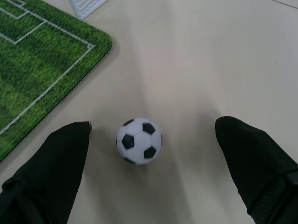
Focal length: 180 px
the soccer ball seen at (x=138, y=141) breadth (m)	0.024
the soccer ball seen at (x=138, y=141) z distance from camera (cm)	8.8
